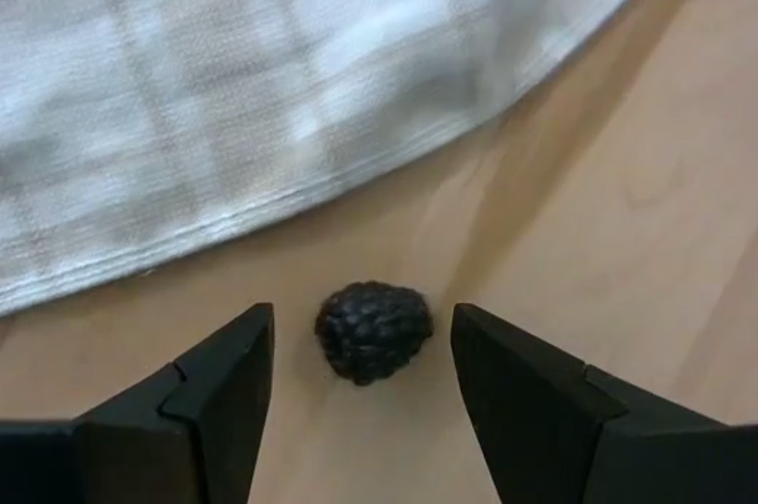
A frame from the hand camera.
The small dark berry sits 1 mm from the gripper's fingertips.
